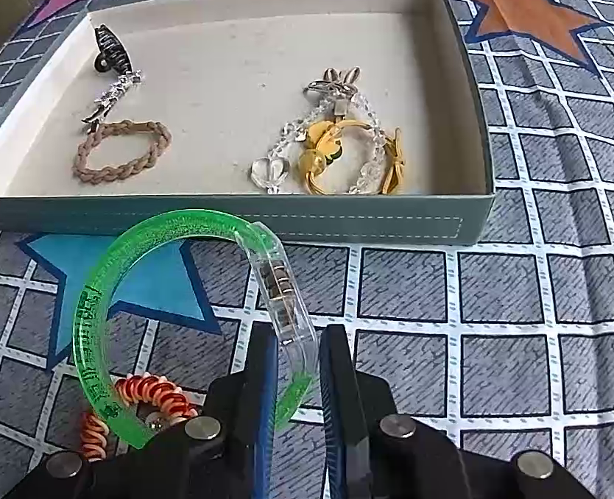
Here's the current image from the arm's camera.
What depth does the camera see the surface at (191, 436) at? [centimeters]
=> 7.2 cm.
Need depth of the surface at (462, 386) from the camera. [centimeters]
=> 16.6 cm.
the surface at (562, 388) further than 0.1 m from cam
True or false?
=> True.
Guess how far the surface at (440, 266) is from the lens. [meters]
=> 0.195 m.
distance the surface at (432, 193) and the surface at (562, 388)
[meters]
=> 0.111 m.
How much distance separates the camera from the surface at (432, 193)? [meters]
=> 0.214 m.
